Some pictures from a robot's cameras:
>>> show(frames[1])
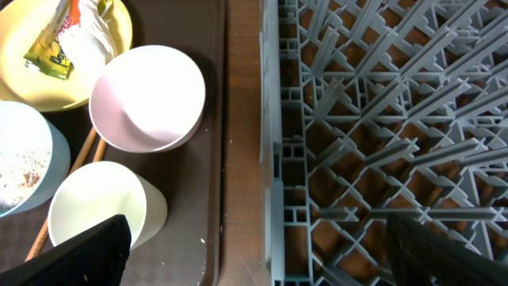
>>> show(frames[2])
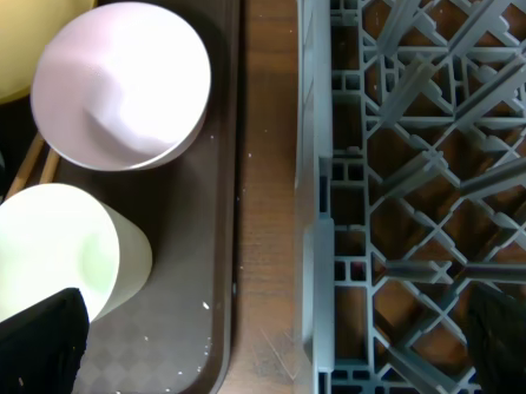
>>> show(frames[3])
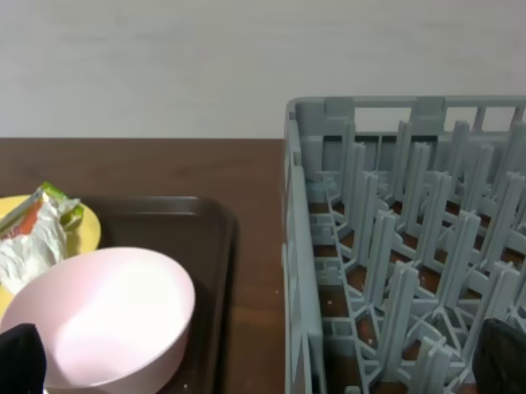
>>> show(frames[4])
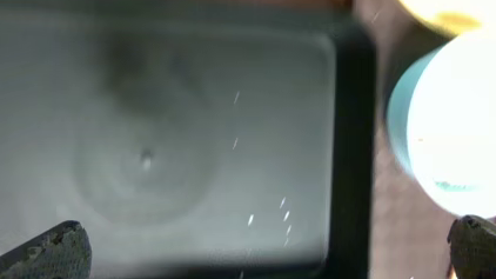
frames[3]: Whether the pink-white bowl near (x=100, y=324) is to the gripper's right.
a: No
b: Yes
a

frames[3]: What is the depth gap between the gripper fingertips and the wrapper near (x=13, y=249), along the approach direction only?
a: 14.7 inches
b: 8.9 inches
b

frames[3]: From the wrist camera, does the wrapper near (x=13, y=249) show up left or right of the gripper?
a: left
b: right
a

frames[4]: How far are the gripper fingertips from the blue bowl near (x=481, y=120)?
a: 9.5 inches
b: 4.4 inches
a

